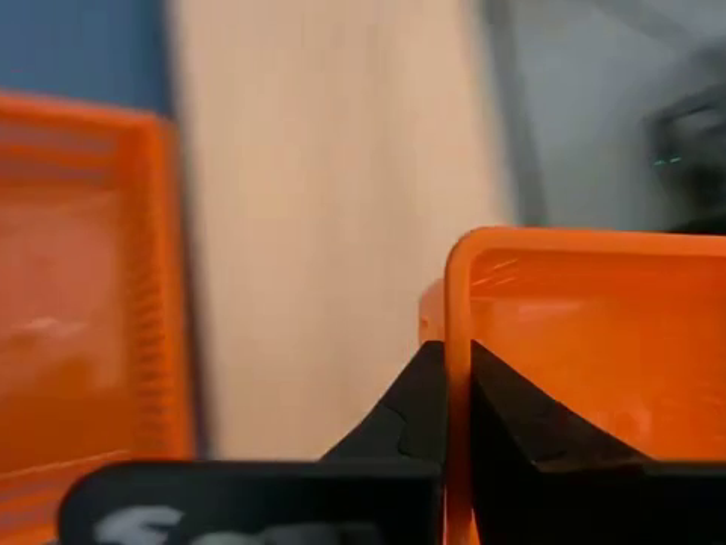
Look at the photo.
<question>What's the camera's distance to the spot at (82, 268), in cm? Round it. Digits only.</question>
<answer>23</answer>
<question>Camera distance of the spot at (37, 282), in cm? Round it. Digits only.</question>
<answer>22</answer>
<question>What's the depth of the spot at (88, 300) in this frame, in cm? Round it. Digits only.</question>
<answer>23</answer>
<question>So how far away from us is the spot at (108, 170) in this picture, in cm? Round it. Digits only.</question>
<answer>22</answer>
<question>Depth to the spot at (31, 177), please. [cm] Round it. Digits only.</question>
<answer>22</answer>
